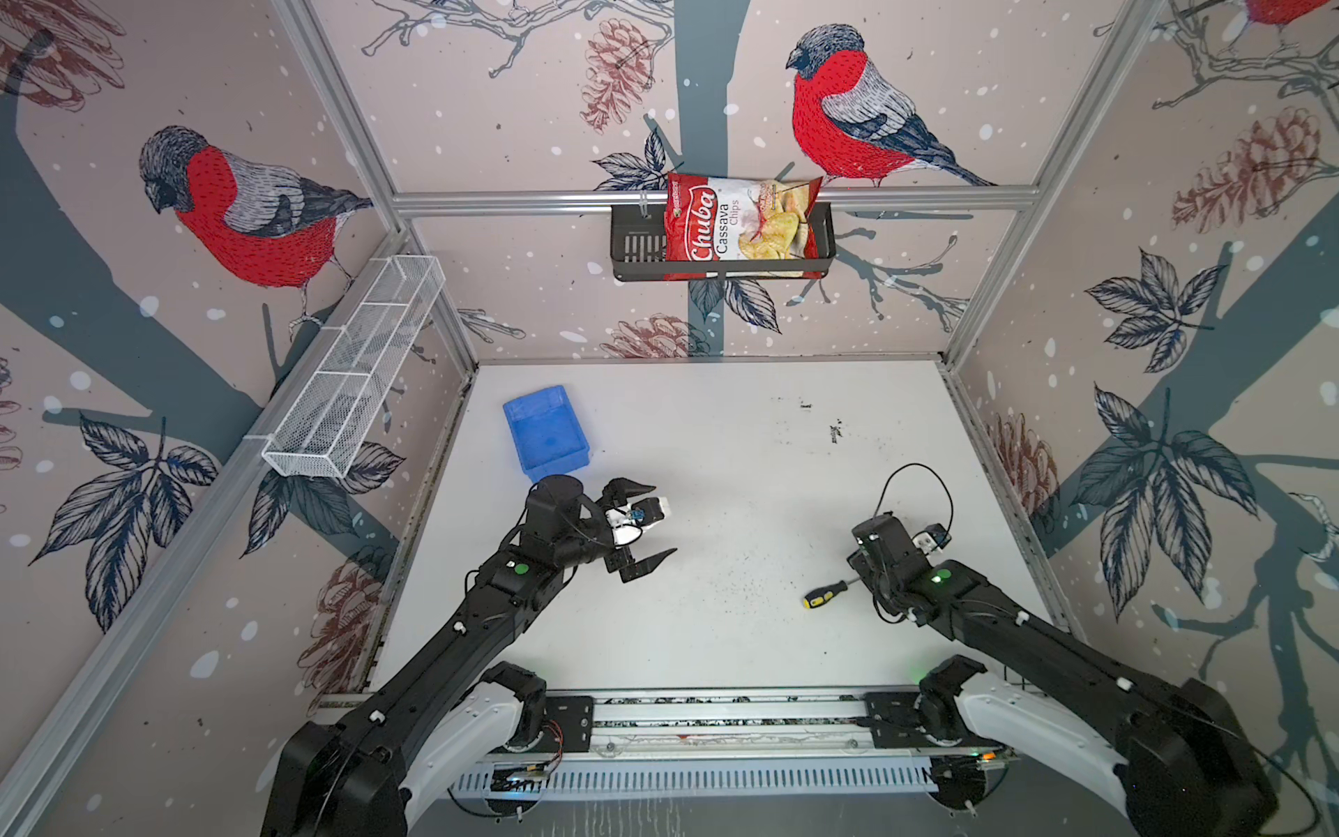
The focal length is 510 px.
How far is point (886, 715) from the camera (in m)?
0.747
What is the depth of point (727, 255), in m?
0.898
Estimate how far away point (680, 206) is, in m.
0.896
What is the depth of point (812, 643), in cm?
83.3
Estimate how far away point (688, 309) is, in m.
1.174
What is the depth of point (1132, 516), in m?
0.772
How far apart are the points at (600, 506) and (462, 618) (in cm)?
24.4
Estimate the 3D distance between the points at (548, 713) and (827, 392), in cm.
84.0
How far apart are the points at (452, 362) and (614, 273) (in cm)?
53.8
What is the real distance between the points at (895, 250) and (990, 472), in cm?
50.2
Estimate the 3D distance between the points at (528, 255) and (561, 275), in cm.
7.6
